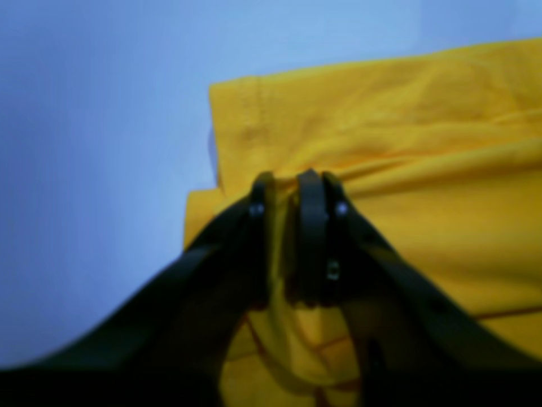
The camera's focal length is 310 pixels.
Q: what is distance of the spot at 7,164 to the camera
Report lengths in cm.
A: Its depth is about 15.2 cm.
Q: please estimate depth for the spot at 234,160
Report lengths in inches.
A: Depth: 4.9 in.
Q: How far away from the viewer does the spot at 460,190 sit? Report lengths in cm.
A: Estimated at 11.2 cm.
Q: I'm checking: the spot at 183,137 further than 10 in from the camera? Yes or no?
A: No
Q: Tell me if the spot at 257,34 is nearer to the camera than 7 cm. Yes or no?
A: No
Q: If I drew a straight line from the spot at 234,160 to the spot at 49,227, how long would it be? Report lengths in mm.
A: Approximately 82 mm.
